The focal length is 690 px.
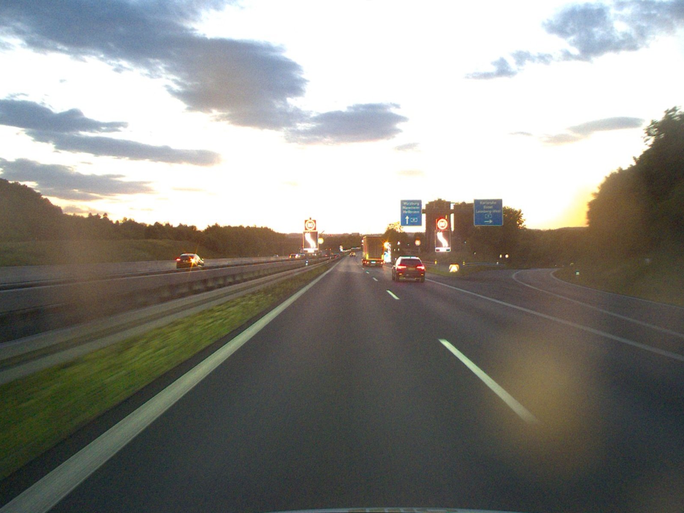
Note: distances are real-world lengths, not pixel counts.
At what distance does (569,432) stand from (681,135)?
5170 cm

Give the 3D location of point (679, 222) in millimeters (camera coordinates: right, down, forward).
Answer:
(21449, -2046, 43088)

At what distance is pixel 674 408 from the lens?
23.0ft

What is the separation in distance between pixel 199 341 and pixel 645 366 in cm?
712

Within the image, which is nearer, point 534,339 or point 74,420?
point 74,420

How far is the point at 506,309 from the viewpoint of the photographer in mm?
19821

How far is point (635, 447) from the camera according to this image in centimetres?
551

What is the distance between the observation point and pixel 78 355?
7.19 m

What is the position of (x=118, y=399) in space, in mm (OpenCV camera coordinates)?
(-2334, 1424, 7312)

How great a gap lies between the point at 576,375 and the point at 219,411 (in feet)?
15.8

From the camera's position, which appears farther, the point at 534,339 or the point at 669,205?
the point at 669,205

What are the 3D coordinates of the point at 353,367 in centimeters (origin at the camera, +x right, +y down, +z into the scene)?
(16, 144, 944)

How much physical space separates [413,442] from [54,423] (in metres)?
3.08

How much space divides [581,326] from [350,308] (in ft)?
22.4

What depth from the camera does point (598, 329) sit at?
14.8 m

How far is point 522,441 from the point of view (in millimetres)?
5601

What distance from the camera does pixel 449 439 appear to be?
574 cm

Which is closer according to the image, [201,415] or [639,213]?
[201,415]

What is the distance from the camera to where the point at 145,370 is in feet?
28.7

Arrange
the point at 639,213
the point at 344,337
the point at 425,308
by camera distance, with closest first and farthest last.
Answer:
the point at 344,337 → the point at 425,308 → the point at 639,213

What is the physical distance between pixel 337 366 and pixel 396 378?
1.18 metres

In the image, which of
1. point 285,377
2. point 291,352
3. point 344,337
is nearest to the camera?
point 285,377

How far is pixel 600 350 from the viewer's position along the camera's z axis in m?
11.3
